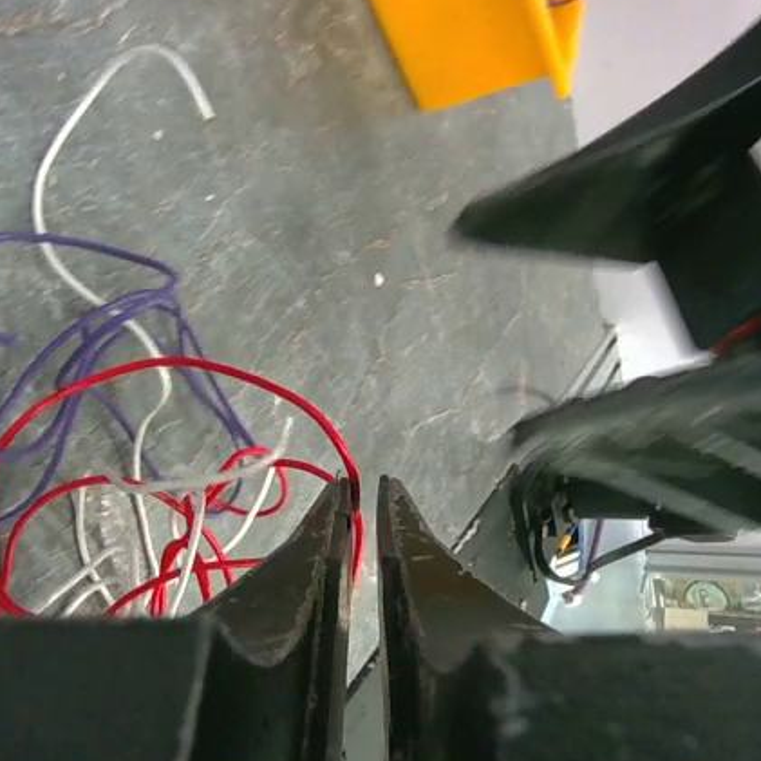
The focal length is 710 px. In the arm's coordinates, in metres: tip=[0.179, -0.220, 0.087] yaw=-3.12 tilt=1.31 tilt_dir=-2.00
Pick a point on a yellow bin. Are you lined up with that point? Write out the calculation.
Yellow bin: at (472, 35)
Spot straight below the gripper: (105, 510)
Error right in the picture: about 0.155 m
Error up in the picture: about 0.230 m
Picture right, in the arm's axes = (cos(yaw), sin(yaw)) = (cos(-3.12), sin(-3.12)) = (-1.000, -0.022)
Picture up, in the arm's axes = (-sin(yaw), cos(yaw)) = (0.022, -1.000)
Move = error right * picture right + error up * picture up = 0.155 * (-1.000, -0.022) + 0.230 * (0.022, -1.000) = (-0.150, -0.233) m
Target = tip + move = (0.179, -0.220) + (-0.150, -0.233) = (0.029, -0.453) m
Length of the move = sqrt((-0.150)^2 + (-0.233)^2) = 0.277 m
Lined up (within 0.02 m)? 0.277 >= 0.02, so no
